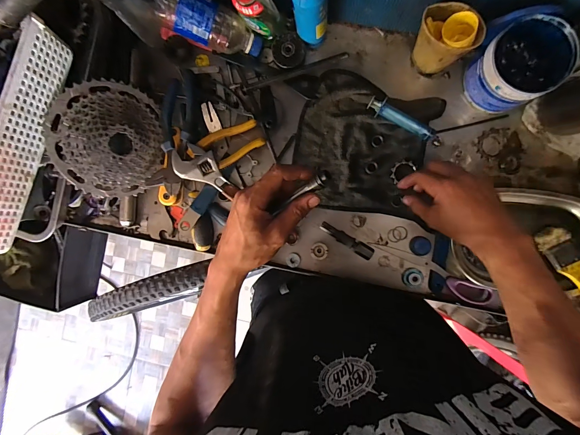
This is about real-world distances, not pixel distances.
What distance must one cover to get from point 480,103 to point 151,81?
0.55 metres

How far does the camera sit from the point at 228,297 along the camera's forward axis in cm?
34.4

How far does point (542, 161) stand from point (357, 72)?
331mm

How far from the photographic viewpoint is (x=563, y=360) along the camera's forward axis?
321 millimetres

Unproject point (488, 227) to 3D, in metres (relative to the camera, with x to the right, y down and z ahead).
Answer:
(0.237, 0.011, 0.363)

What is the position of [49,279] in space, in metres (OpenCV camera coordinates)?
(-0.660, 0.169, 0.808)

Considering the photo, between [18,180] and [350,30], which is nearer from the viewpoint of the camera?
[18,180]

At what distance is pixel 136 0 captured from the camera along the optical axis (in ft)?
1.54

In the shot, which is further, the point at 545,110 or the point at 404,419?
the point at 545,110

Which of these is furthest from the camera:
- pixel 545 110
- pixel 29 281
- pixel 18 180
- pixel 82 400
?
pixel 82 400

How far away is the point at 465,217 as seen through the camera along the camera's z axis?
37.1cm

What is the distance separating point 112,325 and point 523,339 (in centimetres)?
163.0

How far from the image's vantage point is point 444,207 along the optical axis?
38.1cm

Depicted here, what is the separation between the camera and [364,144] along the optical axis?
1.631 feet

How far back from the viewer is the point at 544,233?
464mm

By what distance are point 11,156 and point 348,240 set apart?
0.48 meters

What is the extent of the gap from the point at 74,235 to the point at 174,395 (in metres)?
0.56

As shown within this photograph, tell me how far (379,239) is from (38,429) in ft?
6.40

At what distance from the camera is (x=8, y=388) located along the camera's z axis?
1476mm

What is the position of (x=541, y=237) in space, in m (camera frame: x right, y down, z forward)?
(0.385, 0.030, 0.466)

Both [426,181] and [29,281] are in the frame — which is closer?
[426,181]

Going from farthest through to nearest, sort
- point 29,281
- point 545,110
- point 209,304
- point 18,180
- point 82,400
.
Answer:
point 82,400, point 29,281, point 545,110, point 18,180, point 209,304

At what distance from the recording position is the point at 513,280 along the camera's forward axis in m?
0.35
